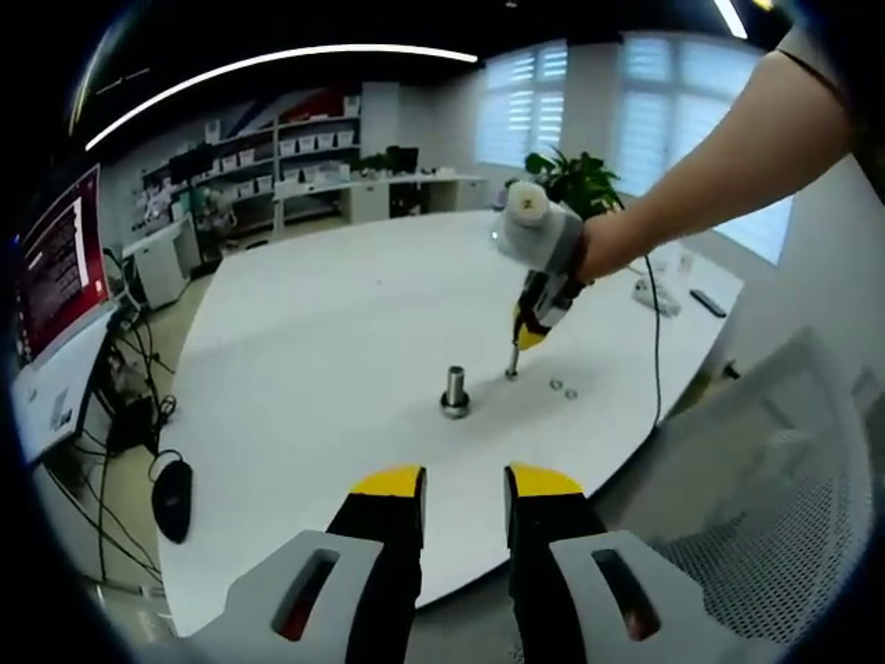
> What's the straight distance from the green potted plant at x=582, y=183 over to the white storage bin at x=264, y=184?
509.9 centimetres
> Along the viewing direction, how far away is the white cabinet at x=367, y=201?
267.6 centimetres
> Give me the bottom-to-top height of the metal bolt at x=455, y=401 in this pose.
6.4 centimetres
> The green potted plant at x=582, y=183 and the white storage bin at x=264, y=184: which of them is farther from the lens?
The white storage bin
